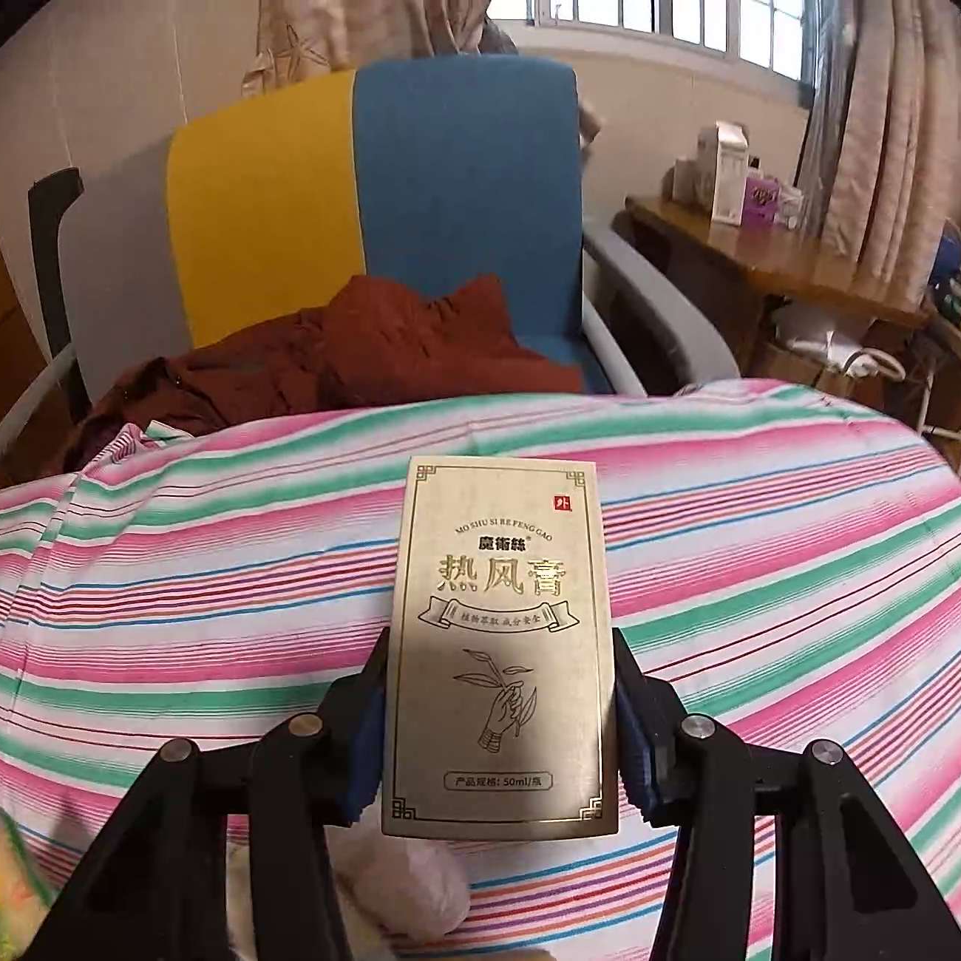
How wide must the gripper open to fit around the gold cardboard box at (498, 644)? 49 mm
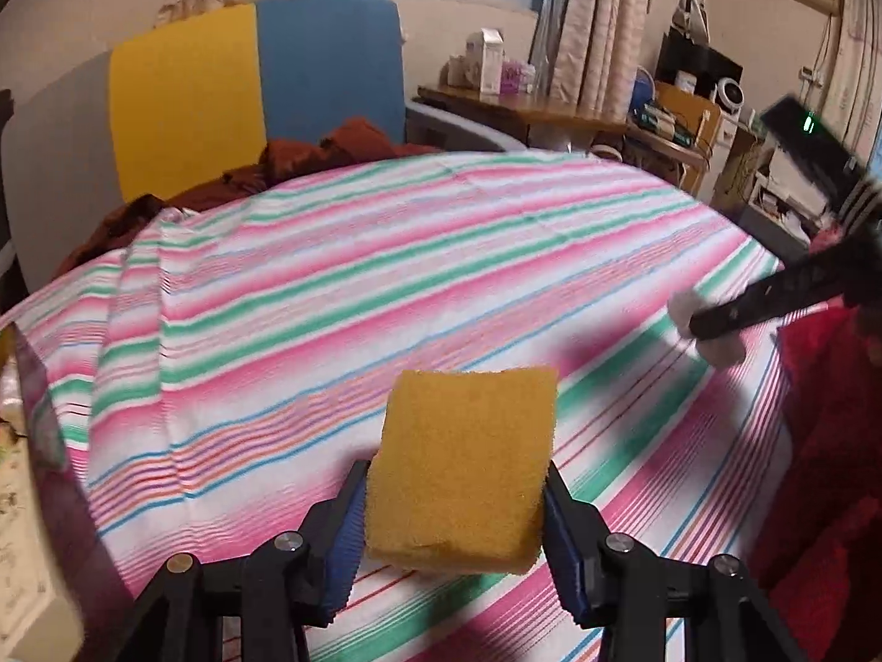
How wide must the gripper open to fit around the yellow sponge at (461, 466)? 54 mm
